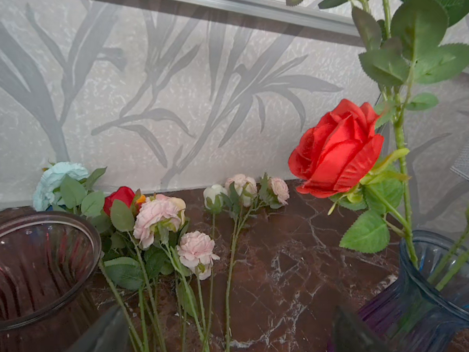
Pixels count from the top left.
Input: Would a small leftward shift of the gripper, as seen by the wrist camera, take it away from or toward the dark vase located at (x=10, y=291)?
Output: Toward.
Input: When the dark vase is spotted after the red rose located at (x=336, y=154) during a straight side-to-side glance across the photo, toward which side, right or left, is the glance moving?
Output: Left.
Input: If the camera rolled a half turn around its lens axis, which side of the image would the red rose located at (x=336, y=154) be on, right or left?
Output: Left.
